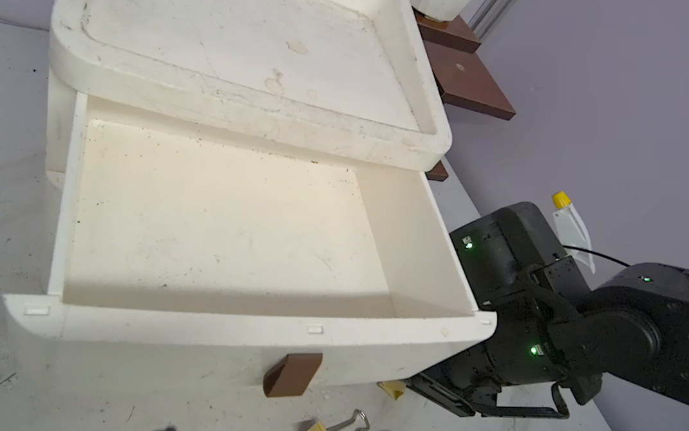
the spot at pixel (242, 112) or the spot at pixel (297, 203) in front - The spot at pixel (242, 112)
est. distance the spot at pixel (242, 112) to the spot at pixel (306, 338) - 12.6 cm
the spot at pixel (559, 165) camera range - 73.5 cm
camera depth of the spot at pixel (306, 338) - 21.1 cm
